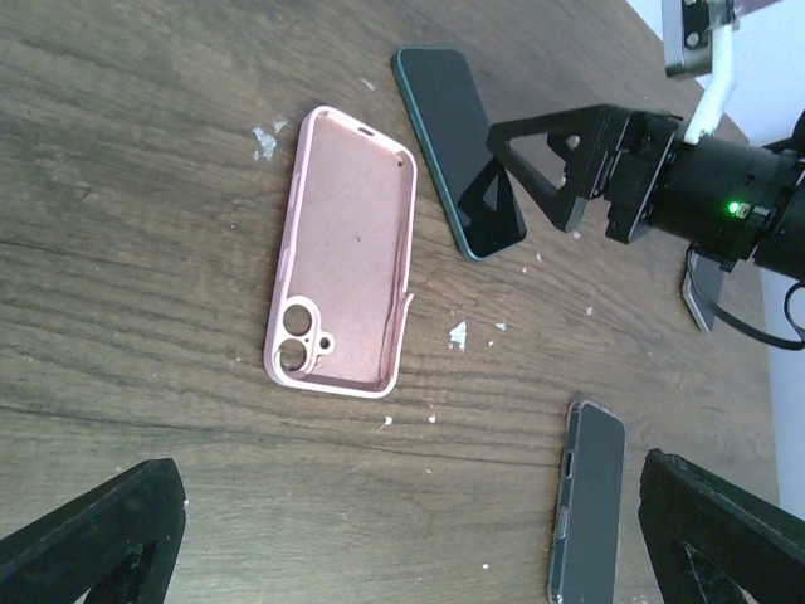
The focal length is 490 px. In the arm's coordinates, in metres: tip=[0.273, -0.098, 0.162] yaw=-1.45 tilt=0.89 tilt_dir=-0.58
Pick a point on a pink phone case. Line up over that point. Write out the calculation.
Pink phone case: at (345, 257)
Spot straight below the gripper: (191, 444)
Error right in the image: about 0.072 m
Error up in the image: about 0.096 m
Image right, in the arm's axes = (cos(yaw), sin(yaw)) = (cos(-1.45), sin(-1.45)) = (0.121, -0.993)
Image up, in the arm's axes = (-sin(yaw), cos(yaw)) = (0.993, 0.121)
Move = error right * image right + error up * image up = 0.072 * (0.121, -0.993) + 0.096 * (0.993, 0.121) = (0.104, -0.060) m
New position = tip + move = (0.273, -0.098) + (0.104, -0.060) = (0.377, -0.158) m
Length of the move = sqrt(0.104^2 + (-0.060)^2) = 0.120 m
Lined up before the move (within 0.02 m)? 0.120 >= 0.02, so no
